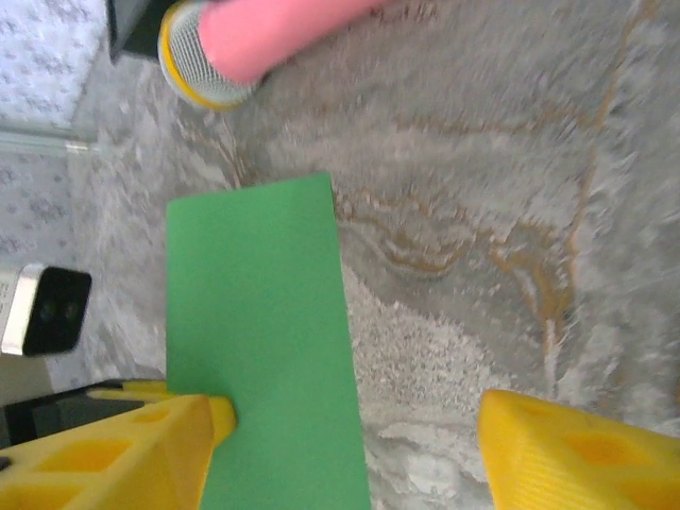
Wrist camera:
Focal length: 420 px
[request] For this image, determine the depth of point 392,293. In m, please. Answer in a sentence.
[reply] Point 392,293 is at a depth of 0.166 metres.
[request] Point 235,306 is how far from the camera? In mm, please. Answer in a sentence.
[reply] In camera coordinates, point 235,306 has a depth of 198 millimetres.
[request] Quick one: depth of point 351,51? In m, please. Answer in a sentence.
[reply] In camera coordinates, point 351,51 has a depth of 0.178 metres.
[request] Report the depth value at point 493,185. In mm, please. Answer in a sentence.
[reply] The camera is separated from point 493,185 by 132 millimetres.
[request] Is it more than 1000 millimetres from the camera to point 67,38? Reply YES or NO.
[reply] NO
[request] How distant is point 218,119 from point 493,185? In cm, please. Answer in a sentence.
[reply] Point 493,185 and point 218,119 are 20.2 centimetres apart.
